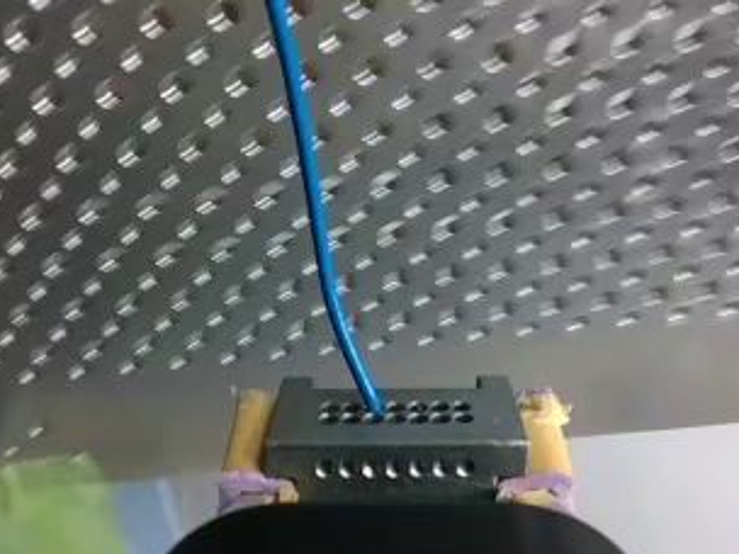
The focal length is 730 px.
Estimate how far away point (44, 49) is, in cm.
21.6
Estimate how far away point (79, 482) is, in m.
0.328
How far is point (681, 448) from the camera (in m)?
0.341
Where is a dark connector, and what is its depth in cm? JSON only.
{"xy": [387, 438], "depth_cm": 10.2}
